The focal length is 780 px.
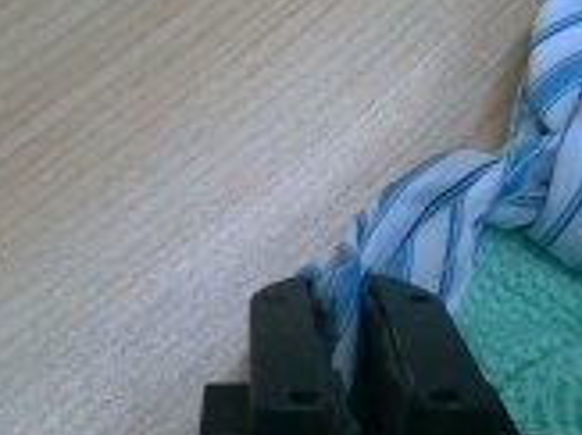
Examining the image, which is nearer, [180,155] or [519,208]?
[519,208]

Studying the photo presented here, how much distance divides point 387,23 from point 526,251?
0.176ft

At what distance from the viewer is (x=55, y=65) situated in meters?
0.124

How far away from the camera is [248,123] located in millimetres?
126

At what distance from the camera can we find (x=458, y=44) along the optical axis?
5.38 inches

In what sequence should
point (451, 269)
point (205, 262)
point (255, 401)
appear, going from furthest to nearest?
point (205, 262) > point (451, 269) > point (255, 401)

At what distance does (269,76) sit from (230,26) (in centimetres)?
1.1

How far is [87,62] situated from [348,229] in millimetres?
49

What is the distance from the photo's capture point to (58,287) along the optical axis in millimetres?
112

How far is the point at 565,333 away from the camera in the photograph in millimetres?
95

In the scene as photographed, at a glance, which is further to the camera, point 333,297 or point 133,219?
point 133,219

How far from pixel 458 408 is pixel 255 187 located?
0.200 ft

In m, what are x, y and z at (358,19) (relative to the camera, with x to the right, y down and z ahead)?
(0.011, -0.033, 0.135)

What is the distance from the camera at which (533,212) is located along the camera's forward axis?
9.7 cm

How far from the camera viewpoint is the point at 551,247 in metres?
0.097

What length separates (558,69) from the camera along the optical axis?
116 mm

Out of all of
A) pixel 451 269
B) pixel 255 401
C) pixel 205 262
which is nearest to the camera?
pixel 255 401

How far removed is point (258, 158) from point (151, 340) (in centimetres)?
3.3

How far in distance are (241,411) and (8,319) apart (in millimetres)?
44

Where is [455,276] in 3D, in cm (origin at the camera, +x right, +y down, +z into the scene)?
(2.0, 0.7, 9.7)

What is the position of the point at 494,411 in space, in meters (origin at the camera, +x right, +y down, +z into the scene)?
(0.018, 0.018, 0.069)

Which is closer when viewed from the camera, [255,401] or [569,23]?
[255,401]

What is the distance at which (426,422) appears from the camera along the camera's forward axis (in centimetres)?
6.9
